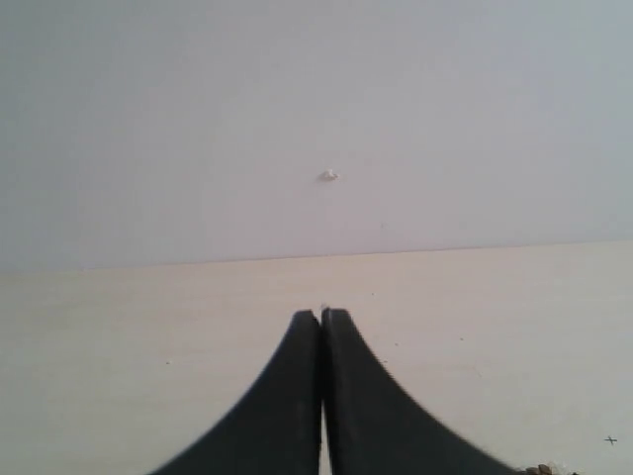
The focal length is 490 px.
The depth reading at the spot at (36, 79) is 22 in.
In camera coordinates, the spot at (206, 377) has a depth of 18 in.
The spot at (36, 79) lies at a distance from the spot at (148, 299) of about 11 in.
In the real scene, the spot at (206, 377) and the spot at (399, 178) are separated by 15 in, point to point.
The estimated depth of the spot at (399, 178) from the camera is 28 in.
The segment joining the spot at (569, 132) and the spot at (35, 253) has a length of 30 in.
